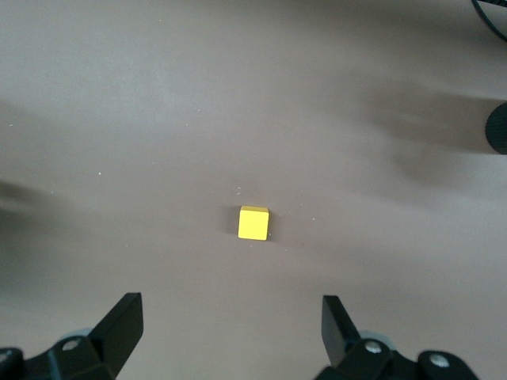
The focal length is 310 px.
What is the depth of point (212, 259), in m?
0.60
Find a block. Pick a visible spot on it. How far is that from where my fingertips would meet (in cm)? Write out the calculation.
Where the fingertips would meet: at (235, 302), depth ≈ 16.4 cm
Block: at (253, 223), depth ≈ 53.4 cm
Forward = object depth − fingertip depth = 53.4 − 16.4 = 37.0 cm
Right of the fingertips ≈ 0.8 cm
Down from the fingertips ≈ -0.3 cm
Total distance = √(forward² + right² + down²) = √(37.0² + 0.8² + (-0.3)²) = 37.0 cm
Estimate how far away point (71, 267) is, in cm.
60.7
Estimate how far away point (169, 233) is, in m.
0.59
